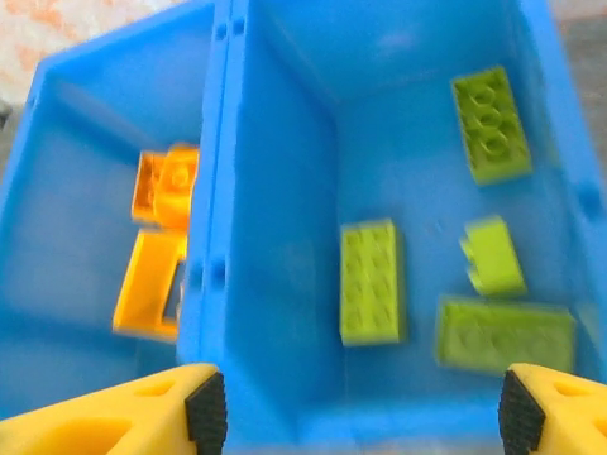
What lateral offset separates the orange studded plastic bricks at 176,187 from the gripper's fingertips? (Unit: meters) 0.123 metres to the left
depth of the orange studded plastic bricks at 176,187
(Unit: meters) ~0.326 metres
